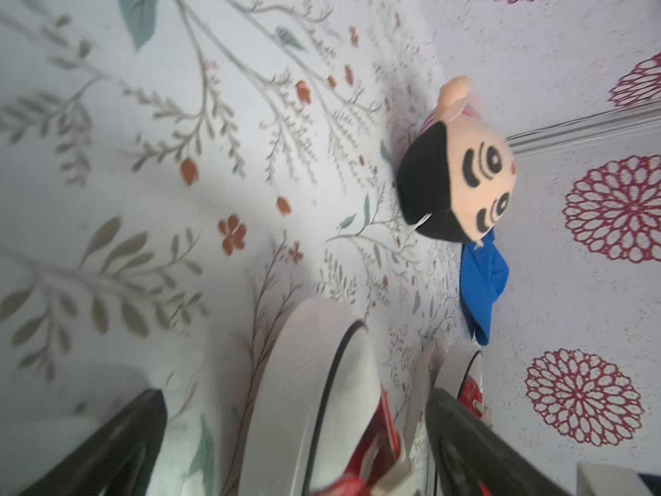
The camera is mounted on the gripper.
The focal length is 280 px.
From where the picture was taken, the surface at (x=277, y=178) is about 5.4 inches away.
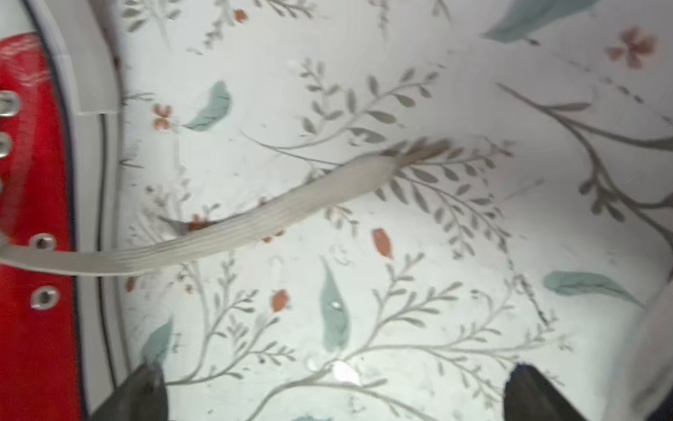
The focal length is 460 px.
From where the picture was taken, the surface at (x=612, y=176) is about 5.1 inches away.
